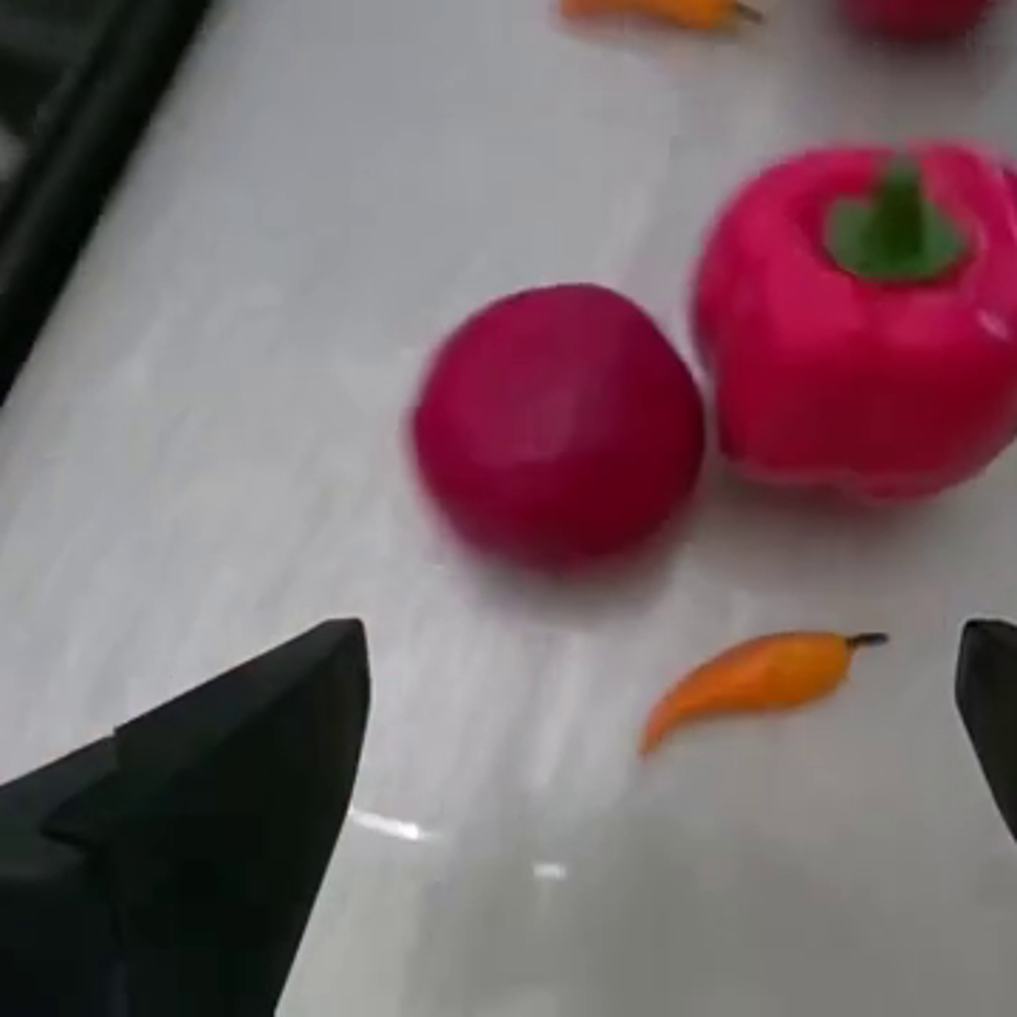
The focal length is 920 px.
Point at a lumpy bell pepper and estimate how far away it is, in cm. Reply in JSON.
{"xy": [879, 278], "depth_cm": 16.8}
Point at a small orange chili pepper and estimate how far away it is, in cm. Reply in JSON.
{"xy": [752, 679], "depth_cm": 21.0}
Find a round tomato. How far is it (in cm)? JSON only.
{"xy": [557, 425], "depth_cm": 18.1}
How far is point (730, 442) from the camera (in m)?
0.206
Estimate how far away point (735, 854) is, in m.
0.205
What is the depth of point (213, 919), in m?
0.071
